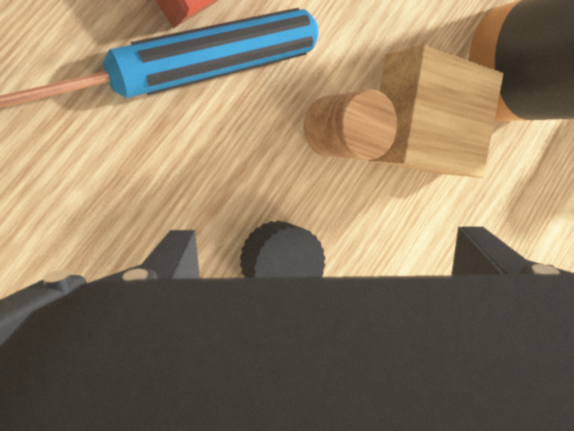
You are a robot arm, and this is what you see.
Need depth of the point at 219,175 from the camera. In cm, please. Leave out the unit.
16.8
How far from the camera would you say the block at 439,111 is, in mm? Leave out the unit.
182
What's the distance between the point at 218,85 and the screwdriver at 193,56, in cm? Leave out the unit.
2.2
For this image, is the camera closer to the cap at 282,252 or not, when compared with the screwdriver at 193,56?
No
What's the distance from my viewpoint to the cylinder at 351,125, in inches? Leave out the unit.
6.2
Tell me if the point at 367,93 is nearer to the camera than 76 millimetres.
No
